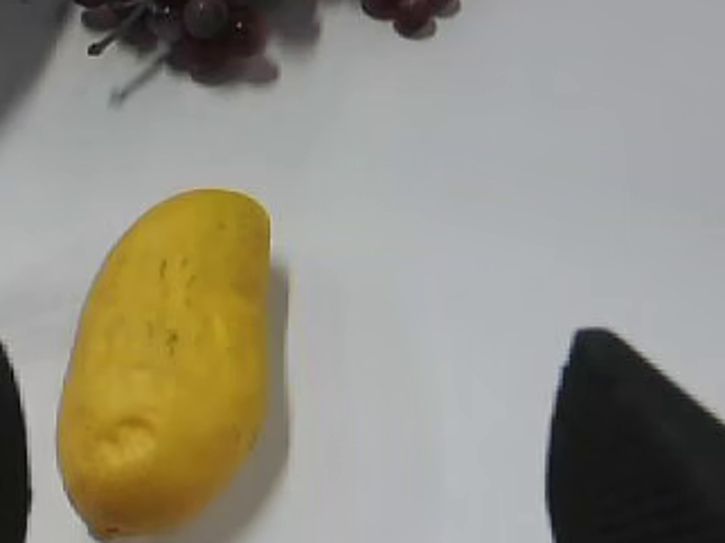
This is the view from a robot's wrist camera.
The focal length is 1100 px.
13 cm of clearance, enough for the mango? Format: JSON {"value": true}
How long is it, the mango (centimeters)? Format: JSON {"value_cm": 11}
